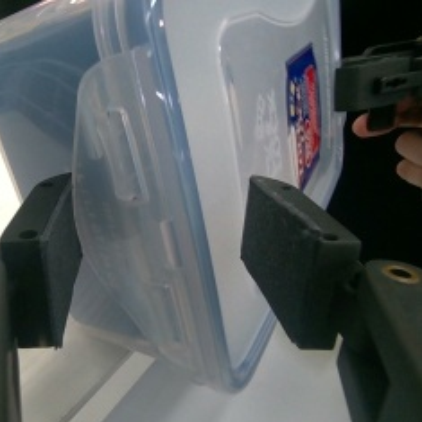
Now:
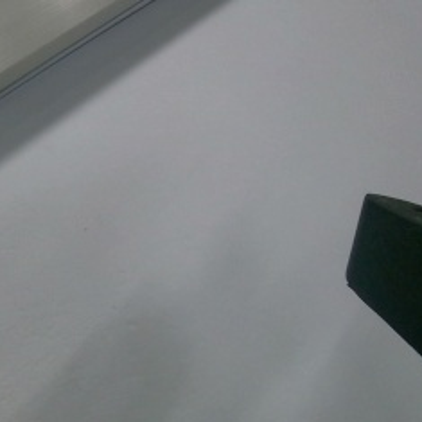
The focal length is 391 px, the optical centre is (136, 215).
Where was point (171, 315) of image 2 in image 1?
out of view
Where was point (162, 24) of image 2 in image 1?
[157, 398]
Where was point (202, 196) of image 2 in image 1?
out of view
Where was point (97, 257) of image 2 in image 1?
out of view
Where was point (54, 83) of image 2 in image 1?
out of view
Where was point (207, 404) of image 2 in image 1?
out of view
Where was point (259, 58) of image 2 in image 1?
out of view
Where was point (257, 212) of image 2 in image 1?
out of view
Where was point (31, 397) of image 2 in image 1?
out of view
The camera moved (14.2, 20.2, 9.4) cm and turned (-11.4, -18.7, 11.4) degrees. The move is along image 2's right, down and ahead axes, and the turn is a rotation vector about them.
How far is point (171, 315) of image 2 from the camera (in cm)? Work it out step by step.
Match in image 1: out of view, so can't triangulate
Depth by eye ≈ 14.7 cm
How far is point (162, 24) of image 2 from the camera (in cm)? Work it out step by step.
Match in image 1: (157, 398)
Lens distortion: small
Without the rotation = (157, 398) rotated by (11.4, 18.7, -11.4) degrees = (315, 301)
Disparity in y = 301 − 24 = 277 px
Pixels from centre = 301 − 215 = 86 px
Depth = (focal length × move down − pixels from centre × move ahead) ÷ disparity = (391 × 20.2 − 86 × 9.4) ÷ 277 = (7898.2 − 808.4) ÷ 277 = 7089.8 ÷ 277 = 25.6 cm
